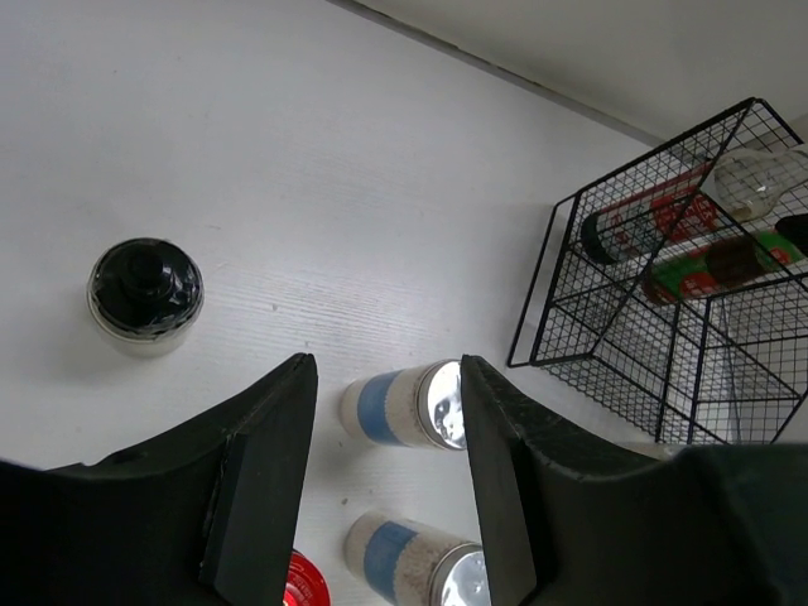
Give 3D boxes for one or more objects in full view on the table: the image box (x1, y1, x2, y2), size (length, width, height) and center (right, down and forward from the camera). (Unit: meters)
1. jar with black lid: [87, 237, 203, 357]; [0.056, 0.055, 0.120]; [-0.167, 0.003, 0.319] m

